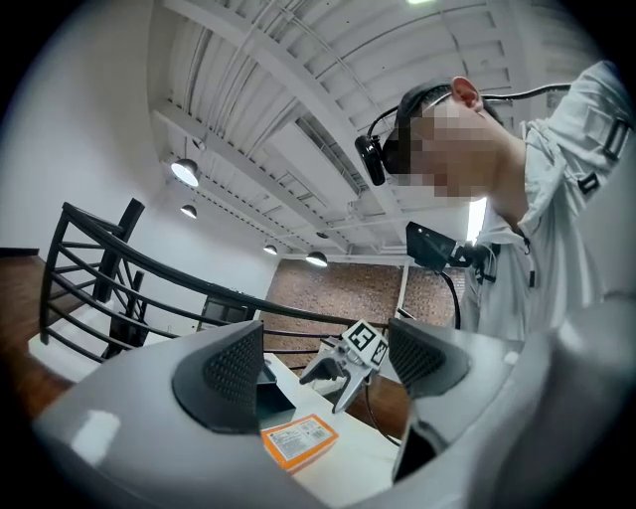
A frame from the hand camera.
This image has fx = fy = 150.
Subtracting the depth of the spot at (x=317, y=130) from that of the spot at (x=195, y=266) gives 8 feet.
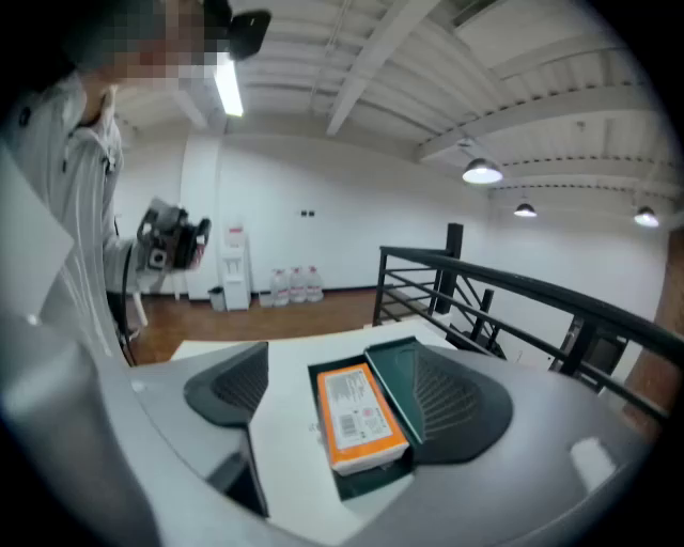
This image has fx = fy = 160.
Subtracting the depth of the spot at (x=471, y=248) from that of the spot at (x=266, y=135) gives -7 feet.
